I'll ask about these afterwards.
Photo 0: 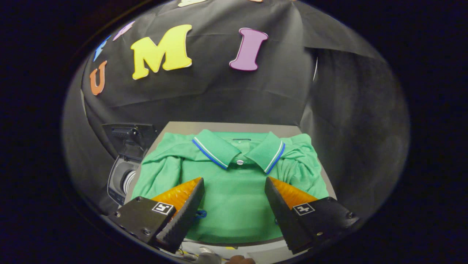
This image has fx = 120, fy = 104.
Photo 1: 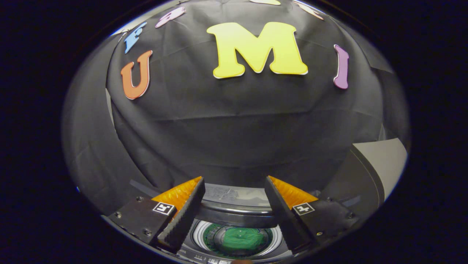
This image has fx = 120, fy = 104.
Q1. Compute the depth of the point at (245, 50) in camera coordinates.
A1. 30.9 cm

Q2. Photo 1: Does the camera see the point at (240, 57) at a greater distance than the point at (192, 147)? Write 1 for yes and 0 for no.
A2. 0

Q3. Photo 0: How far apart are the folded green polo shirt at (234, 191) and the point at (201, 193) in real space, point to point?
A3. 4.5 cm

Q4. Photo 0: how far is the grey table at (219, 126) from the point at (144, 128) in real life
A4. 25.7 cm

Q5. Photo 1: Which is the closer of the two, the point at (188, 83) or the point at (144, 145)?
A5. the point at (188, 83)

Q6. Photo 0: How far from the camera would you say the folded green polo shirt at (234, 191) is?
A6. 14.1 cm

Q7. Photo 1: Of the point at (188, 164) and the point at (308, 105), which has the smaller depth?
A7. the point at (308, 105)

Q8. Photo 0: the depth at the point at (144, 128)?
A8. 28.9 cm

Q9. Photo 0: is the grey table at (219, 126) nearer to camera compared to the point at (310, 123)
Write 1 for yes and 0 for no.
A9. 1

